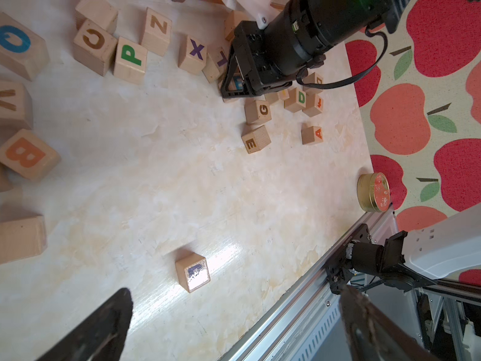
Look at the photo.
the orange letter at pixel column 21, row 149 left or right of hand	left
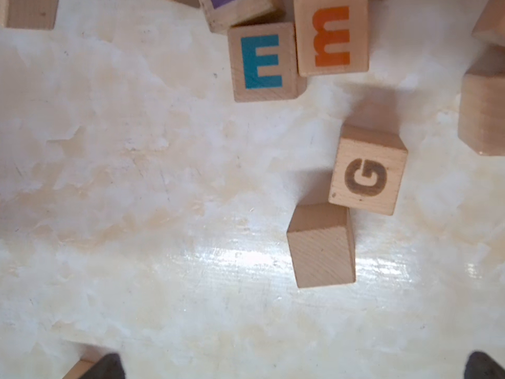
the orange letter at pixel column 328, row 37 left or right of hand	right
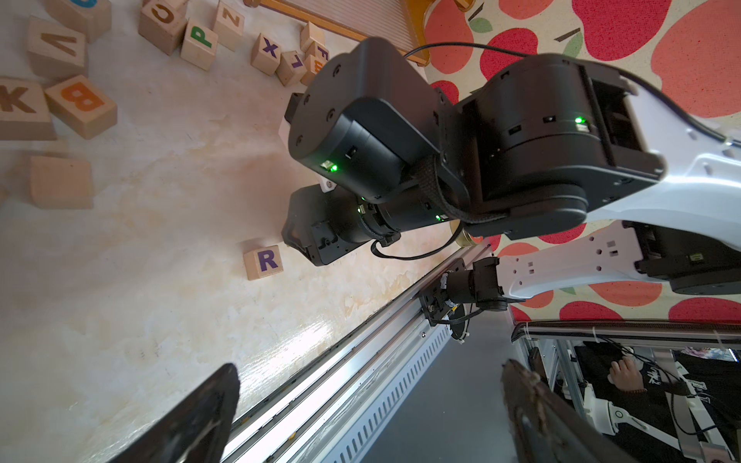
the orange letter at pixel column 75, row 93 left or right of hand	left
